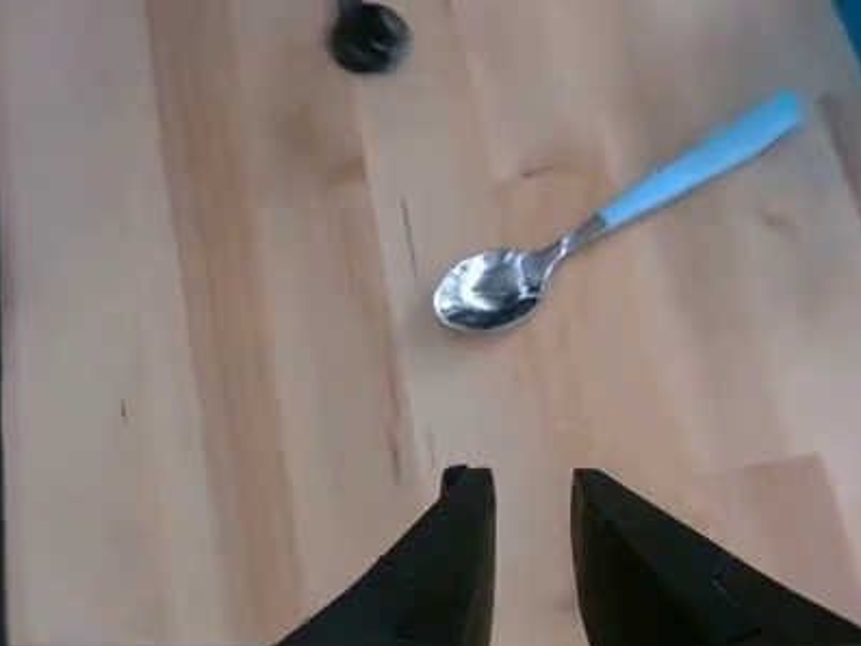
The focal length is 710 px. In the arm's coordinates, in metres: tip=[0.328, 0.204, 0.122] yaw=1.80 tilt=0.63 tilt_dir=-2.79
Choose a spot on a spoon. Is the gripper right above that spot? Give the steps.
Spoon: pixel (491, 289)
Going straight down, the gripper lands at: (547, 546)
Gap right in the picture ~ -0.017 m
Gap up in the picture ~ 0.087 m
Picture right, in the arm's axes = (cos(yaw), sin(yaw)) = (cos(1.80), sin(1.80)) = (-0.227, 0.974)
Picture up, in the arm's axes = (-sin(yaw), cos(yaw)) = (-0.974, -0.227)
Move = gap right * picture right + gap up * picture up = -0.017 * (-0.227, 0.974) + 0.087 * (-0.974, -0.227) = (-0.081, -0.036) m
Goal = tip + move = (0.328, 0.204) + (-0.081, -0.036) = (0.247, 0.168) m
Length of the move = sqrt((-0.081)**2 + (-0.036)**2) = 0.089 m
Lined up (within 0.02 m)? 0.089 >= 0.02, so no
